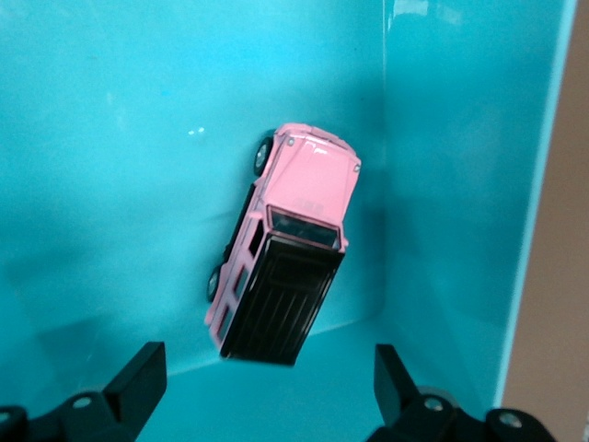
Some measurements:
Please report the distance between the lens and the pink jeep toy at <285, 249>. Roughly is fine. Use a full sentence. The pink jeep toy at <285, 249> lies at roughly 17 cm from the camera.
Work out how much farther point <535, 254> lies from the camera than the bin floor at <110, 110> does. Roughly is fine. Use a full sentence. The depth gap between the bin floor at <110, 110> and the farther point <535, 254> is 13 cm.
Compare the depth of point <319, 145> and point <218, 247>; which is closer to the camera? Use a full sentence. For point <319, 145> versus point <218, 247>, closer to the camera is point <319, 145>.
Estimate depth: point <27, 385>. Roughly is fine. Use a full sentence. Relative to the camera, point <27, 385> sits at a depth of 19 cm.
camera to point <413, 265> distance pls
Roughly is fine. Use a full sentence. From the viewpoint of this photo, point <413, 265> is 22 cm away.
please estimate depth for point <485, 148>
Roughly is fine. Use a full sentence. Point <485, 148> is at a depth of 15 cm.
